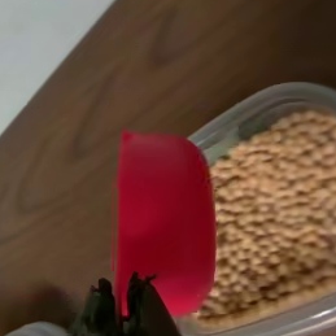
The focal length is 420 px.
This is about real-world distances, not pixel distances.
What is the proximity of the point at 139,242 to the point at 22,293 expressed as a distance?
406 millimetres

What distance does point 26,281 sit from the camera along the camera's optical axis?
0.458 meters

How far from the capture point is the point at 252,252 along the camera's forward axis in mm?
262

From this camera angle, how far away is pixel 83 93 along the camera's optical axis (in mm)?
436

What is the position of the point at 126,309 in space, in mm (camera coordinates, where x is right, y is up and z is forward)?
(-9, -30, 87)

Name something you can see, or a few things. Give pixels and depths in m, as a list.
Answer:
- red scoop [163, 220]: 0.110 m

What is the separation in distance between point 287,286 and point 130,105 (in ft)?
0.710

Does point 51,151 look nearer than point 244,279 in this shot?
No

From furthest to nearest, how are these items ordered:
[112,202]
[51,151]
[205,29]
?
[51,151], [112,202], [205,29]

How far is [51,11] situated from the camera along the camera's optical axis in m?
0.400

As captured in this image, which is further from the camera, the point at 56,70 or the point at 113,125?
the point at 56,70

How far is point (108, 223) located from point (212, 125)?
0.178m

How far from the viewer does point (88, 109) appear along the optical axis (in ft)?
1.406

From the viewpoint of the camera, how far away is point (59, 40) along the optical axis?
1.433 ft

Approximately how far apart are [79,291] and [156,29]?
259 millimetres

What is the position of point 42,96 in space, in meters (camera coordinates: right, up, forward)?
(-0.148, 0.084, 0.481)

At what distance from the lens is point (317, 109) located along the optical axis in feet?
0.770

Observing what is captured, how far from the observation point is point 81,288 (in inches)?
15.91
